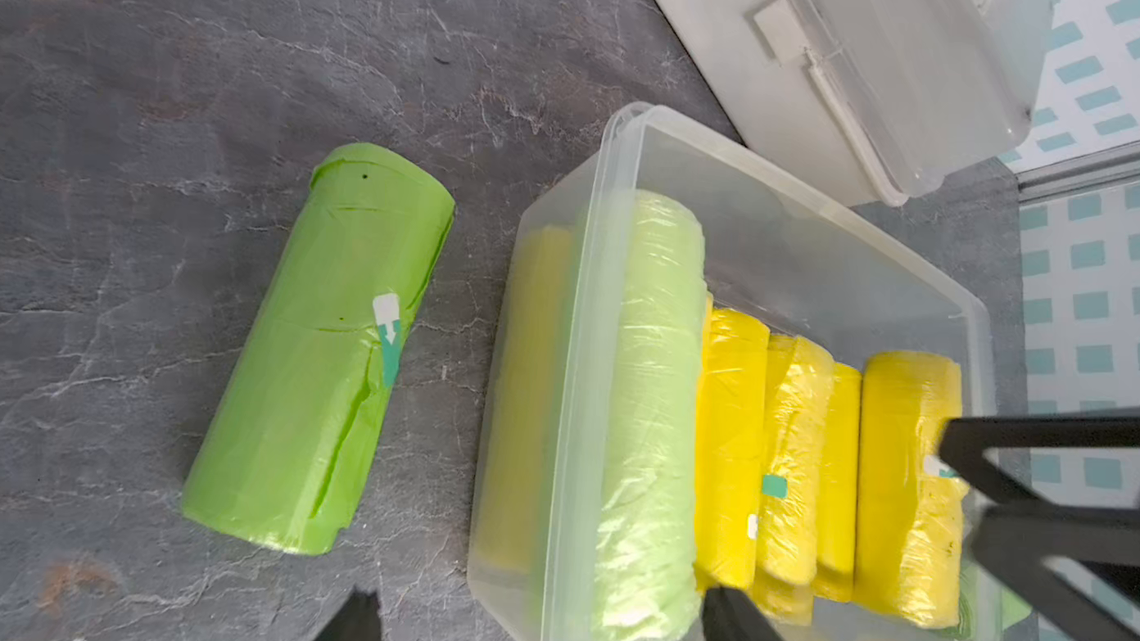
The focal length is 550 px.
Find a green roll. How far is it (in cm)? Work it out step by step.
Position in the image: (280, 468)
Edges: (255, 321), (394, 378)
Size in the image = sqrt((394 - 255)**2 + (378 - 321)**2) = 150 px
Actual size ~ 4.7 cm
Depth = focal length * actual size / size in the image = 550 * 4.7 / 150 = 17.2 cm
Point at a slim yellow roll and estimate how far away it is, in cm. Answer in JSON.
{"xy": [908, 499], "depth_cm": 30.1}
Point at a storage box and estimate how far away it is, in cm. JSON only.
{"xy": [799, 264], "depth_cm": 30.1}
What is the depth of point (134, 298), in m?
0.18
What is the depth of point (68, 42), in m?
0.18
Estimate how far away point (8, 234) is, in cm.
16.9
